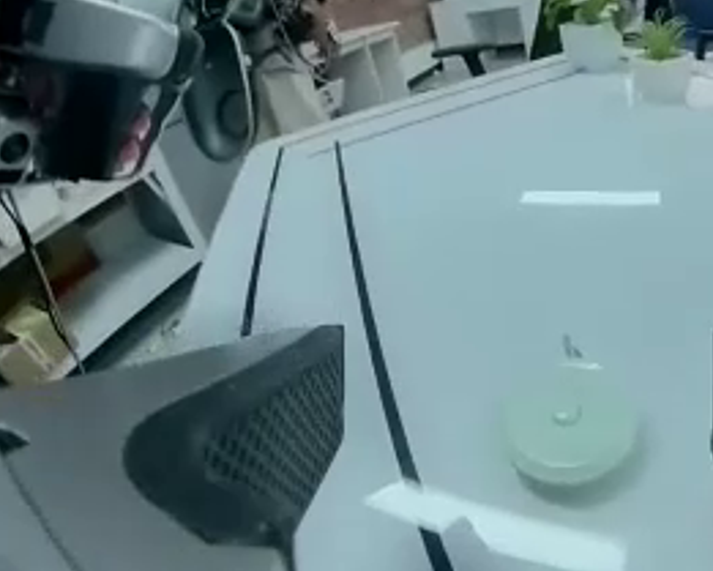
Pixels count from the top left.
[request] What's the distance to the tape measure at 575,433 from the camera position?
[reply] 13.8 centimeters
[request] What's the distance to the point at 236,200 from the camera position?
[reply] 45.0 centimeters
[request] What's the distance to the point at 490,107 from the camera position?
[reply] 43.9 centimeters
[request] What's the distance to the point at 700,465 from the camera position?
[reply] 11.6 centimeters
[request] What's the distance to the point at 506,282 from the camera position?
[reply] 22.3 centimeters
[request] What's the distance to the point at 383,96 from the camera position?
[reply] 270.0 centimeters
